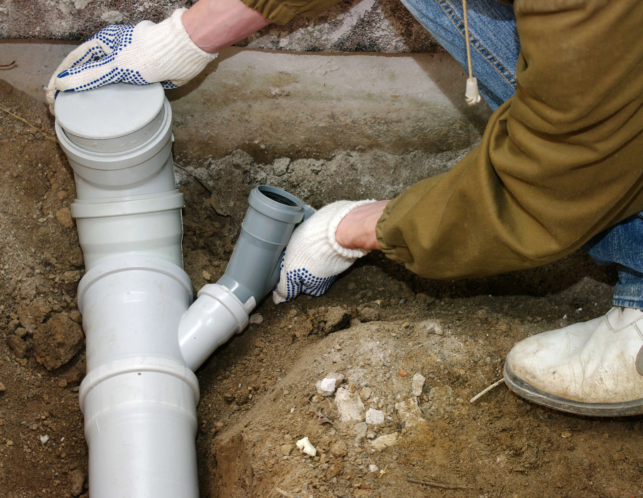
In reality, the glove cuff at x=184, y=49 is 69 millimetres wide.
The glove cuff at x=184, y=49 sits 810 millimetres from the camera.
